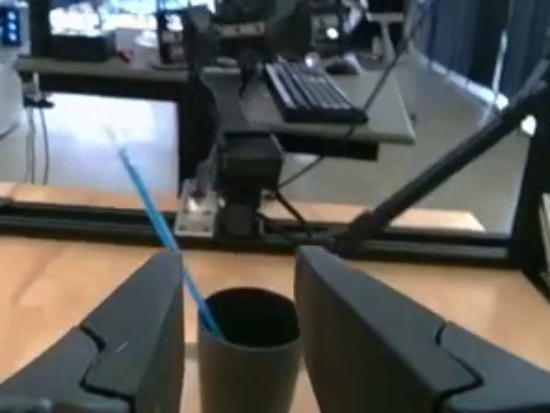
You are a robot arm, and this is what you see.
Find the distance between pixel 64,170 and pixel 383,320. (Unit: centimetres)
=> 322.9 centimetres
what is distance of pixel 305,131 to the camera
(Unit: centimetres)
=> 110.5 centimetres
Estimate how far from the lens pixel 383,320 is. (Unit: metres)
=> 0.079 metres
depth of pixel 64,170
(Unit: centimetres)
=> 309.2 centimetres
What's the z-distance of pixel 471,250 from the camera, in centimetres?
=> 82.5 centimetres
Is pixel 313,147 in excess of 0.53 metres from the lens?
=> yes
